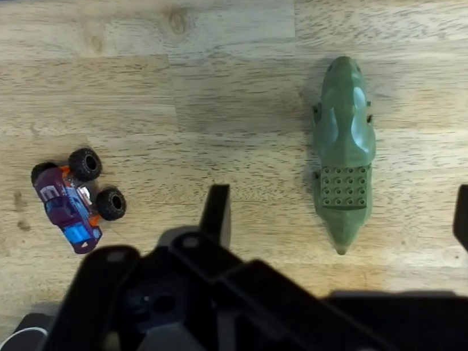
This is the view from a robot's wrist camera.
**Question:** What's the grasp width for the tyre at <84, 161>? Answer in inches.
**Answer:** around 1.0 inches

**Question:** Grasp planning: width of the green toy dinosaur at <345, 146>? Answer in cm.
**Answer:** around 3.8 centimetres

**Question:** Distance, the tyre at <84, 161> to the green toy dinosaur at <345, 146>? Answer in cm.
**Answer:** around 21.3 centimetres

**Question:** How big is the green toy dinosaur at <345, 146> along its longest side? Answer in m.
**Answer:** around 0.145 metres

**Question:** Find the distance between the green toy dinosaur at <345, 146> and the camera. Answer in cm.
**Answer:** around 27.4 centimetres

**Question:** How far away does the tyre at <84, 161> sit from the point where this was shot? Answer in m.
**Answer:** around 0.343 metres

